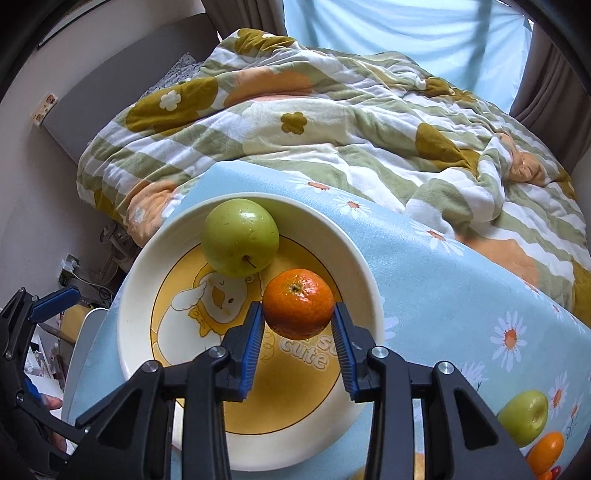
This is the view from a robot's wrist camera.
sensor-to-bed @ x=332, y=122 distance - 0.471 metres.
gripper opening for the glossy mandarin - 0.037 metres.
depth at the glossy mandarin - 0.102 metres.
the plate z-depth - 0.133 metres.
